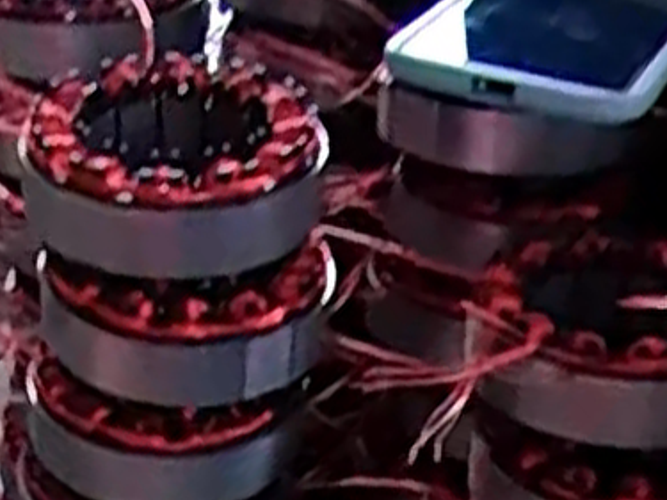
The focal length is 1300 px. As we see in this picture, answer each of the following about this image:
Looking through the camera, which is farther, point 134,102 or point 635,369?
point 134,102

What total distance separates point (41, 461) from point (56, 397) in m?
0.03

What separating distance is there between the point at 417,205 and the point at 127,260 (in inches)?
5.47

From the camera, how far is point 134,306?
361mm

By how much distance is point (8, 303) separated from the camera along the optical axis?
0.53 meters

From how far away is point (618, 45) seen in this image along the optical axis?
42.3 cm

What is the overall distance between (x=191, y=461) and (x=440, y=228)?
0.13m

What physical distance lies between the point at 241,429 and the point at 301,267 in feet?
0.17

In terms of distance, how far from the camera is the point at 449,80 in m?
0.40

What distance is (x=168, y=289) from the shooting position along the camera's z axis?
0.36m

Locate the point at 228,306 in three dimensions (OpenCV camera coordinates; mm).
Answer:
(-30, 16, 366)

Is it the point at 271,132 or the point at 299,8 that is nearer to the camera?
the point at 271,132

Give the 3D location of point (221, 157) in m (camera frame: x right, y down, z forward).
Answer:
(-0.031, -0.025, 0.355)

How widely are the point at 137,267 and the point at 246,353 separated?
0.04 metres

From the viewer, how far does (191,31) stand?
1.572 ft

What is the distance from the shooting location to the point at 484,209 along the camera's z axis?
1.454 ft

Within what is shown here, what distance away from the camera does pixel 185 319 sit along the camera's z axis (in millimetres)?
362

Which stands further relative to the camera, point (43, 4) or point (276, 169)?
point (43, 4)

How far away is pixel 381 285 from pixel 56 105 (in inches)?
5.68

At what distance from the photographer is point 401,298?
472 mm

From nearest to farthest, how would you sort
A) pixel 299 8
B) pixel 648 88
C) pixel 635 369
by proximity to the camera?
pixel 635 369 → pixel 648 88 → pixel 299 8

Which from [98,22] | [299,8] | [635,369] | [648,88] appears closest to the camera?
[635,369]

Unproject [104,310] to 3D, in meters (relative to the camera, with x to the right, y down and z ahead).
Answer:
(-0.064, 0.017, 0.363)
